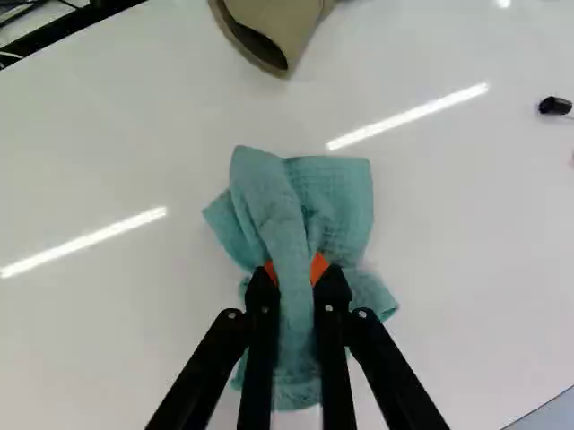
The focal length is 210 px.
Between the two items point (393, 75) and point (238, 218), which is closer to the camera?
point (238, 218)

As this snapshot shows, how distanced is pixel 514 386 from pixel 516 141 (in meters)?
0.255

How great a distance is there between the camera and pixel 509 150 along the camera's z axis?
22.8 centimetres

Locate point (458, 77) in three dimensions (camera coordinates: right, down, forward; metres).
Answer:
(0.187, -0.167, 0.239)

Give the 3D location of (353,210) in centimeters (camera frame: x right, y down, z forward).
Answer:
(4.3, -0.9, 15.8)

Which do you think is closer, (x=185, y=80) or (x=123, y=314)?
(x=123, y=314)

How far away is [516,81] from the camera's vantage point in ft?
0.780

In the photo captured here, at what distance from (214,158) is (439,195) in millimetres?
242

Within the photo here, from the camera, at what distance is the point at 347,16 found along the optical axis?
0.821 feet

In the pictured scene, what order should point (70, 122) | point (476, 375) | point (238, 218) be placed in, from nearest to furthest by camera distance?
1. point (238, 218)
2. point (476, 375)
3. point (70, 122)

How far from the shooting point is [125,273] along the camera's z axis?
0.215 m

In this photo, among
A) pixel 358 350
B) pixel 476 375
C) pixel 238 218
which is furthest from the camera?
pixel 476 375

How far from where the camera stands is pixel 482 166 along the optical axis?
22.6 cm

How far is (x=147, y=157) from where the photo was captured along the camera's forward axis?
23.0cm

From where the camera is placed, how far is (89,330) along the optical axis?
0.208m

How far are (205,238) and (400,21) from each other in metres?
0.339

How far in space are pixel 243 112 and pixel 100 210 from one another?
185 millimetres

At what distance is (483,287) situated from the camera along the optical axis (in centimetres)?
21.1

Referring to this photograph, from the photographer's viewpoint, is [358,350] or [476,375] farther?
[476,375]

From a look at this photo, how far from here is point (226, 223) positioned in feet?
0.514

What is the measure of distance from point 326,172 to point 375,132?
4.48 inches

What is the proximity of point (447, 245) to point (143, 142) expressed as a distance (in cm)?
33.9

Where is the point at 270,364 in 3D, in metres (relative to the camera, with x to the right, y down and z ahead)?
(-0.012, 0.066, 0.100)
